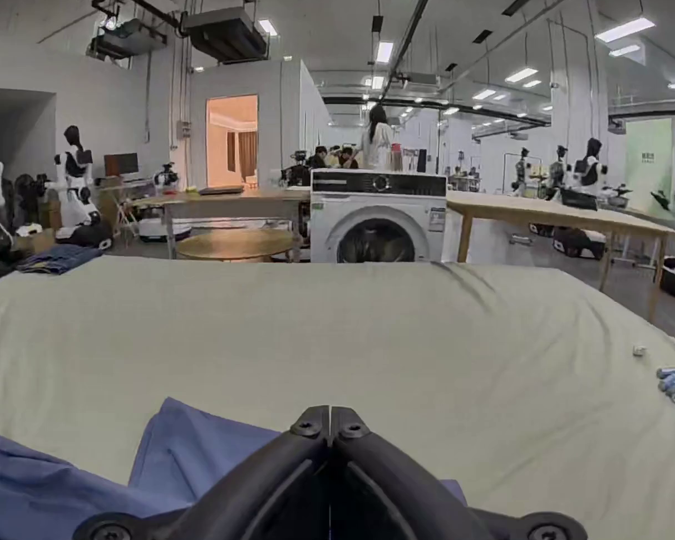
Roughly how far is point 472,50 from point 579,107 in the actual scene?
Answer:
4.08 m
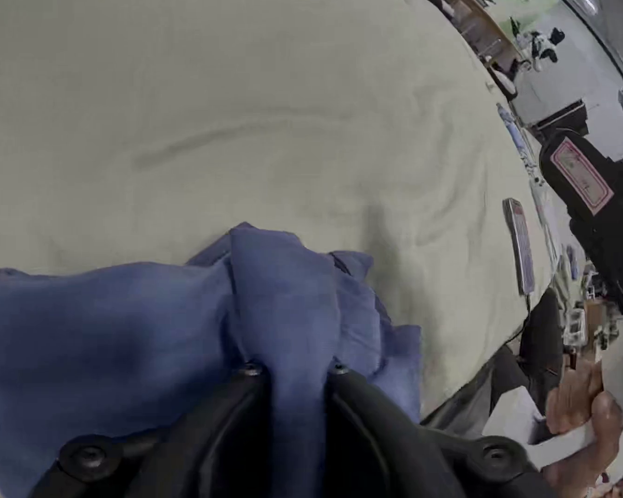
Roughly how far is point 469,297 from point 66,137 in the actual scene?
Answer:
0.37 m
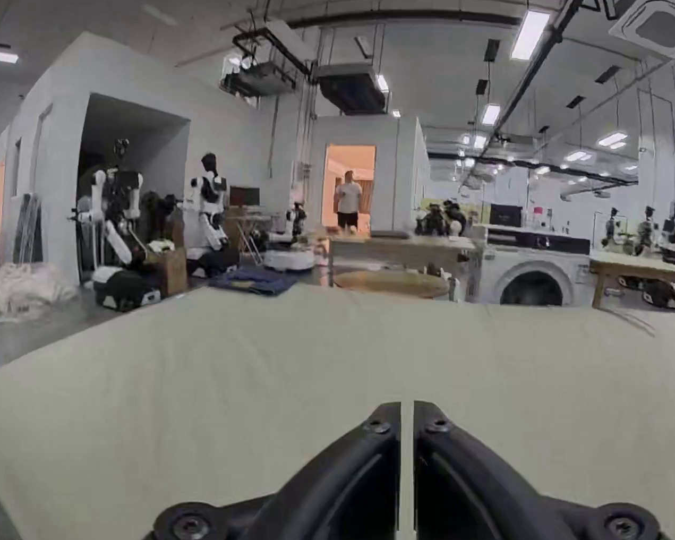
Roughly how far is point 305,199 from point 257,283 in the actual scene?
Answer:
5.84 m
